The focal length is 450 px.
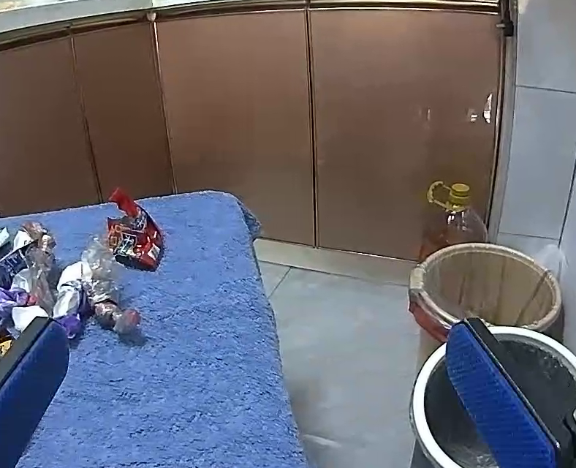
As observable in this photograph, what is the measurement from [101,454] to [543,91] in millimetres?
832

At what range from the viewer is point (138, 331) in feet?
1.322

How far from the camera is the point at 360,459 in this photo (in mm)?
752

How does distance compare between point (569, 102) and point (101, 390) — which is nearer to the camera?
point (101, 390)

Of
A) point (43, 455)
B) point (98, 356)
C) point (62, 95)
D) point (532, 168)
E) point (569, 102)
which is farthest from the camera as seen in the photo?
point (62, 95)

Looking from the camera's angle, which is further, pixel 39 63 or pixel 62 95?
pixel 62 95

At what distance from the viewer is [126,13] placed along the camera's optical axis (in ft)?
3.277

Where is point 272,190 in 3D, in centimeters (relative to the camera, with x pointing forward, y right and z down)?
(121.8, -4.2, -11.7)

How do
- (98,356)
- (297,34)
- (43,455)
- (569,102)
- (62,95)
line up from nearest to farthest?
(43,455) → (98,356) → (569,102) → (62,95) → (297,34)

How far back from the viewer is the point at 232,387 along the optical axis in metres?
0.341

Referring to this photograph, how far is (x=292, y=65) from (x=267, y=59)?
0.064 meters

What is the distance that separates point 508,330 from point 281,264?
2.731 feet

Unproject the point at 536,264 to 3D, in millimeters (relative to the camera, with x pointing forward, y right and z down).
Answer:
(781, 482, 67)

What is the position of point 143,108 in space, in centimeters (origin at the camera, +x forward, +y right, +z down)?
(114.5, -39.1, -33.7)

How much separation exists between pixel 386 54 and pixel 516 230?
47.5 centimetres

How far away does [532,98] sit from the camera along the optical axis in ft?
2.315

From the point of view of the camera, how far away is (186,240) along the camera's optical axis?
0.551m

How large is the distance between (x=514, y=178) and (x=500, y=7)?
36.4cm

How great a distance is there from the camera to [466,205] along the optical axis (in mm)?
934

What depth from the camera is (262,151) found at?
46.00 inches

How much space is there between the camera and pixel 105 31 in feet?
3.120

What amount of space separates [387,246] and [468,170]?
0.978ft

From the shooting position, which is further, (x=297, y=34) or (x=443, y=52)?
(x=297, y=34)
